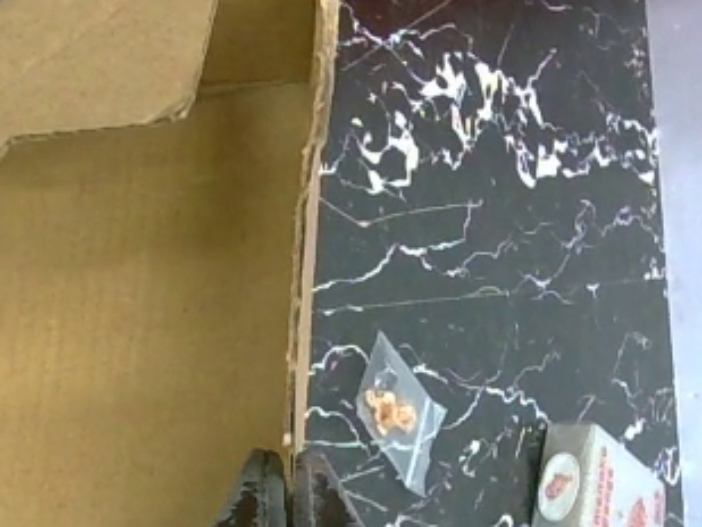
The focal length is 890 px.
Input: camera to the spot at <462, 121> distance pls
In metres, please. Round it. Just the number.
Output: 0.42
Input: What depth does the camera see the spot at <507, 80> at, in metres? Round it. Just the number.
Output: 0.46
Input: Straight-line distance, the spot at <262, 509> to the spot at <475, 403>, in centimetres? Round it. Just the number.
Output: 30
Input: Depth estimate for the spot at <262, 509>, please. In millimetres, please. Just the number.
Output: 111
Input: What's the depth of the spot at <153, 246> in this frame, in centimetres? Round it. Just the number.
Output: 19
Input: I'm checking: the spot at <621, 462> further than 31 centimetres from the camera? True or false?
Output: true
